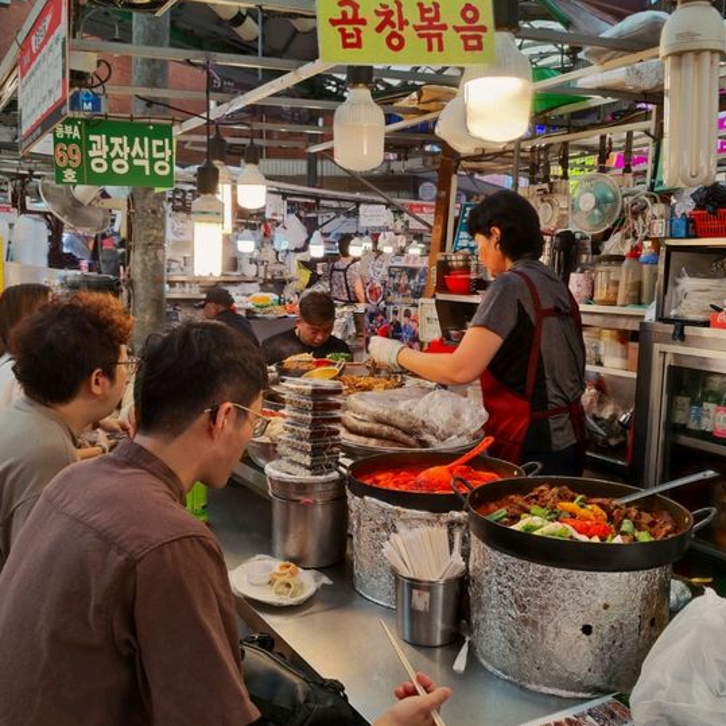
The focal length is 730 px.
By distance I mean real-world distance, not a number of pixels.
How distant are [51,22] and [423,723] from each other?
333cm

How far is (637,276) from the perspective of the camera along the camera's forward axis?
420 cm

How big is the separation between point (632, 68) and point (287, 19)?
721 centimetres

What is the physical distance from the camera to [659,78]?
12.6 ft

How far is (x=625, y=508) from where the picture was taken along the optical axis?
178 centimetres

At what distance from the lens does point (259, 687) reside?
5.47 ft

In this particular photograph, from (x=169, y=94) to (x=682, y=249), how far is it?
12.1 feet

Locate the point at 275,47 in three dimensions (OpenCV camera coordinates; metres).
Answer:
(-1.43, -5.17, 11.81)

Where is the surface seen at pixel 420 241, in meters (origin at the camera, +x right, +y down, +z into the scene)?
(1.29, -2.70, 16.05)

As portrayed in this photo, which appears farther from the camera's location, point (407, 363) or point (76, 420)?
point (407, 363)

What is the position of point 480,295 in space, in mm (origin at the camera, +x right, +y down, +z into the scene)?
(808, -465, 4969)

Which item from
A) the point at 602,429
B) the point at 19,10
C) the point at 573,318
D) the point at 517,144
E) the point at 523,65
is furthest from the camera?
the point at 19,10

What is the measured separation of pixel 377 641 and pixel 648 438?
8.17 ft

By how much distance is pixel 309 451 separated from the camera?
2.20m

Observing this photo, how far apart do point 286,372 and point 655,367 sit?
1907mm

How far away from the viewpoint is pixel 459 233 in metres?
5.67

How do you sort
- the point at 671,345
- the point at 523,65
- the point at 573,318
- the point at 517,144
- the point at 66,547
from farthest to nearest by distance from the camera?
the point at 517,144
the point at 671,345
the point at 573,318
the point at 523,65
the point at 66,547

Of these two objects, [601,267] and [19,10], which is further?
[19,10]

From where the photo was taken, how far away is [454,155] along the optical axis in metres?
5.57

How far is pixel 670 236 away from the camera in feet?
12.1

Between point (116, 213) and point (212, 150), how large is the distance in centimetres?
615

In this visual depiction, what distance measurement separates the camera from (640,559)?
4.83ft

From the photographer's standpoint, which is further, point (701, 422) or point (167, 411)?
point (701, 422)
